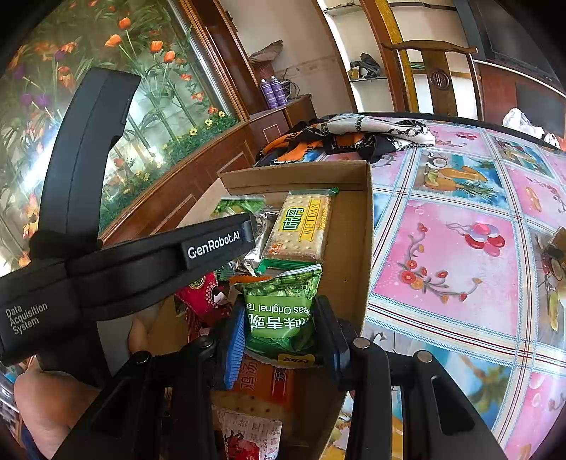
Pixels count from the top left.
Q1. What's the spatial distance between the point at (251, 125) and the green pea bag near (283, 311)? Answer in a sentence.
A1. A straight line from the point at (251, 125) to the green pea bag near (283, 311) would be 1322 millimetres long.

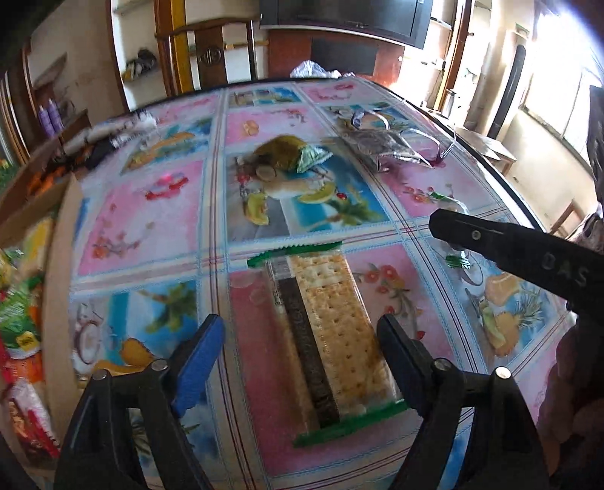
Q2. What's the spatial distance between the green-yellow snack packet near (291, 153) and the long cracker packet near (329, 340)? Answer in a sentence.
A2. A straight line from the green-yellow snack packet near (291, 153) to the long cracker packet near (329, 340) would be 162 millimetres long.

